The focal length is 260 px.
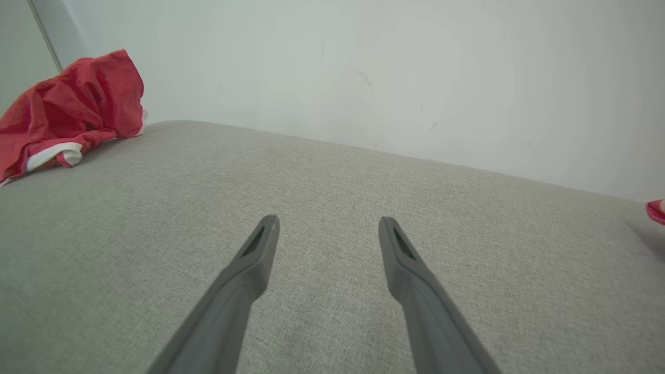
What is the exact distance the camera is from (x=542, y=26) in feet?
1.303

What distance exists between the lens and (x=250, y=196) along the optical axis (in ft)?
0.892

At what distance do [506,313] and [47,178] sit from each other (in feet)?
1.729

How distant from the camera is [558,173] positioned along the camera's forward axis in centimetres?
49.4

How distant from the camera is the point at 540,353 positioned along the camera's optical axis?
5.87 inches

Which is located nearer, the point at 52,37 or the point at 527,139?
the point at 527,139

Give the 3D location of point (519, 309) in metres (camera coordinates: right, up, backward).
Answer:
(0.129, -0.084, -0.171)

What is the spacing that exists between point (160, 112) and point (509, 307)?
3.588 feet

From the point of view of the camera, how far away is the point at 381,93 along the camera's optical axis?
1.817 feet

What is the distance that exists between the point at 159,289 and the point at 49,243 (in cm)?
14.3

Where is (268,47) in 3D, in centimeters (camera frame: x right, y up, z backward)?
(-14.8, 33.0, -60.2)

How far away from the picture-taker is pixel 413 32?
47.5cm

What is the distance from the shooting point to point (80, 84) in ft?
1.142

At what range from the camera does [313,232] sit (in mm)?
228

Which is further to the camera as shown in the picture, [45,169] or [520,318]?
[45,169]

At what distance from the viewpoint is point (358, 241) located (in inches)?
8.67

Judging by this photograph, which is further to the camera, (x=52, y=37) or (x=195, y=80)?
(x=52, y=37)

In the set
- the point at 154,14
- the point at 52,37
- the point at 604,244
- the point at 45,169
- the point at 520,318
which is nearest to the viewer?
the point at 520,318

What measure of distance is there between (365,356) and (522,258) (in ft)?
0.505

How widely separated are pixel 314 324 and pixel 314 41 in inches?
22.05

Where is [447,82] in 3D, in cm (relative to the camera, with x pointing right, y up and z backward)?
(22.5, 20.2, -49.4)

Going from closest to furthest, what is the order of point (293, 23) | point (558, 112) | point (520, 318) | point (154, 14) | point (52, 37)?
point (520, 318), point (558, 112), point (293, 23), point (154, 14), point (52, 37)

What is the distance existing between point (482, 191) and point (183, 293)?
305mm
